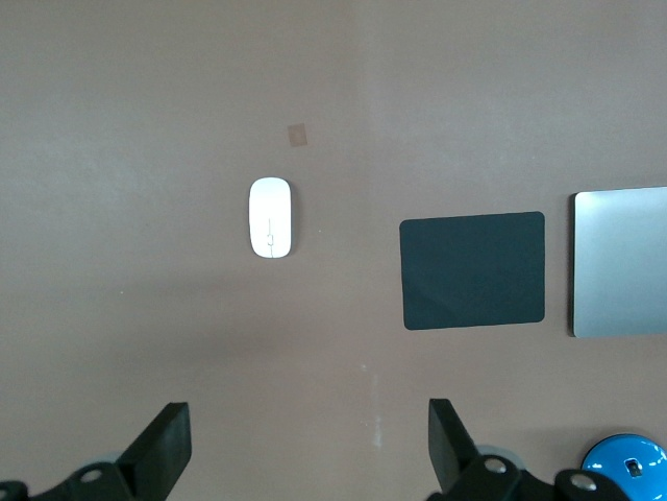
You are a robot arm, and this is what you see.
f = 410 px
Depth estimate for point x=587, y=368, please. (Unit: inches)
Roughly 23.7 in.
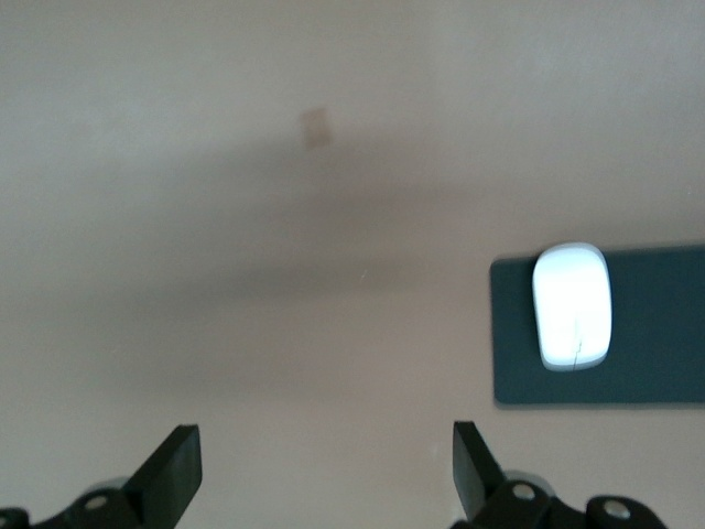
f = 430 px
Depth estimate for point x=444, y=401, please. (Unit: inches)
Roughly 17.3 in.
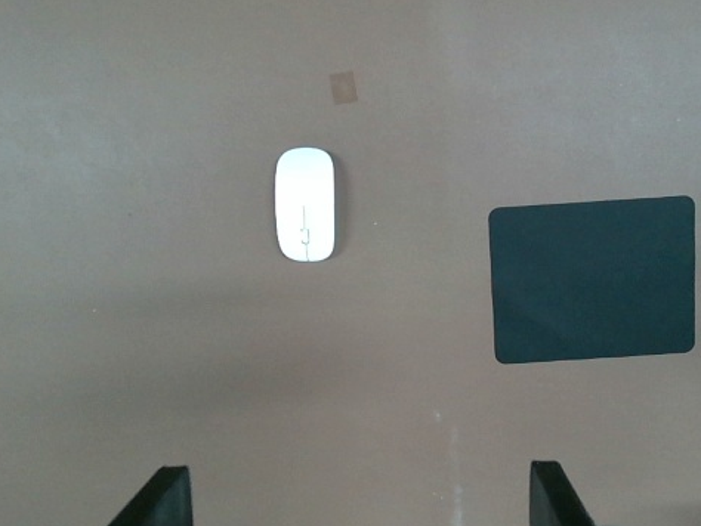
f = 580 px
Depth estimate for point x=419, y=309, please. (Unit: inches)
Roughly 23.1 in.
